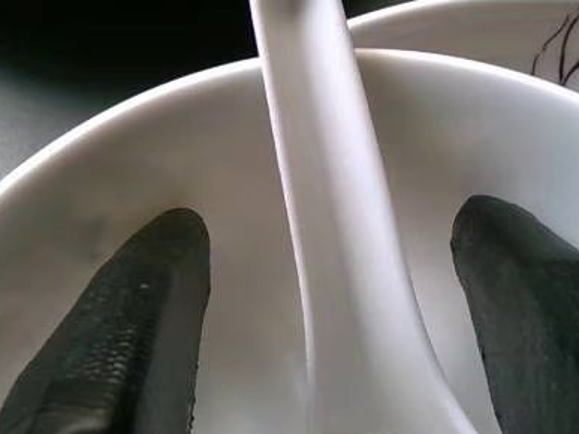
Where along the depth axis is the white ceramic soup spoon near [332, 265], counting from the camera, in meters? Approx. 0.096 meters
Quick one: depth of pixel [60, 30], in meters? Approx. 0.159 meters
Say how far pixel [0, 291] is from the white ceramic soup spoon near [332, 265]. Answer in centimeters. Approx. 5.0 centimeters
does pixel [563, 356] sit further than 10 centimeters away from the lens No
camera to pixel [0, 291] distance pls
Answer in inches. Approx. 3.5 inches
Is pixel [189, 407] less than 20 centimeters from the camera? Yes
